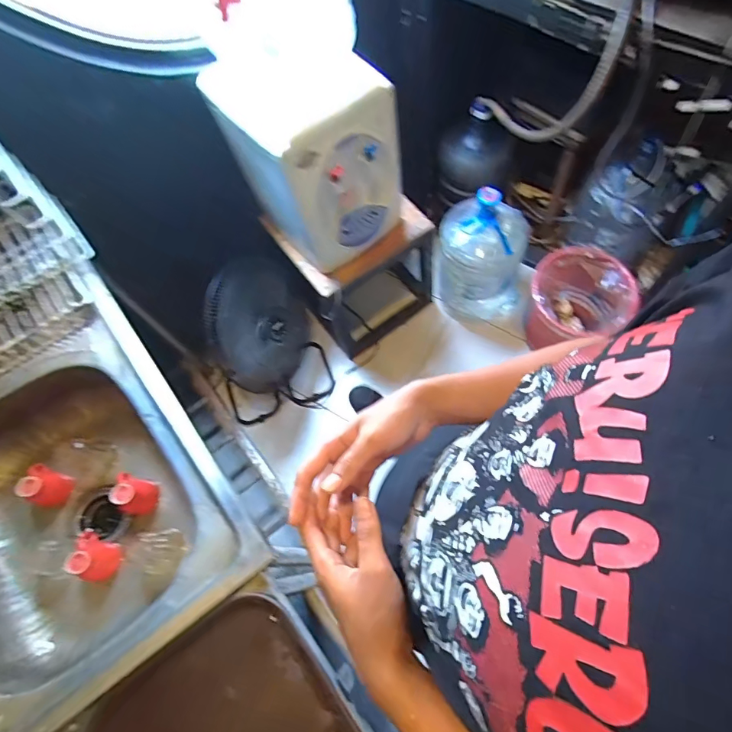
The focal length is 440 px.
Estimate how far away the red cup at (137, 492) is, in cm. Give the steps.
Opposite edges: (109, 490), (158, 505)
Actual size ≈ 9.3 cm
Size in the image = √((158 − 109)² + (505 − 490)²) = 51 px
Depth = focal length × actual size / size in the image = 440 × 9.3 / 51 = 80.2 cm
